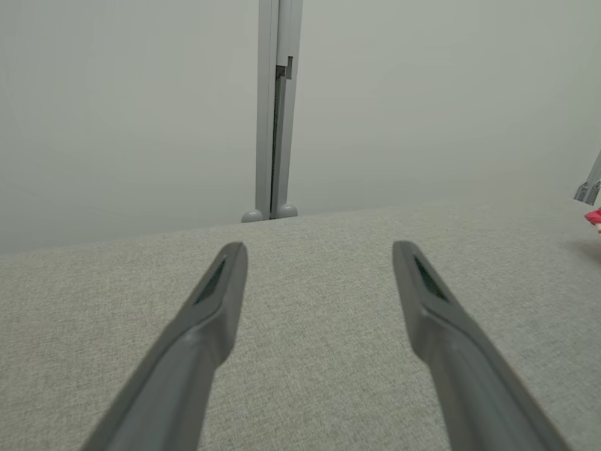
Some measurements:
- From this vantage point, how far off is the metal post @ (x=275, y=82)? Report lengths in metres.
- It's about 0.589 metres away.
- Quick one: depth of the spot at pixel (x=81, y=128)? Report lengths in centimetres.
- Close to 49.9 centimetres.
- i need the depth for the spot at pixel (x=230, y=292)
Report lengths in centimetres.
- 8.7 centimetres.
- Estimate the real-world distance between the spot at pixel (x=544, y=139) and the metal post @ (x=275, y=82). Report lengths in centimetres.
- Roughly 70.1 centimetres in a straight line.
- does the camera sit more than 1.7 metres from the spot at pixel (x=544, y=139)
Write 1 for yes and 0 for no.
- 0
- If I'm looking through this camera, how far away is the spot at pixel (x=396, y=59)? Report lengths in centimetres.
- It's roughly 63.4 centimetres from the lens.
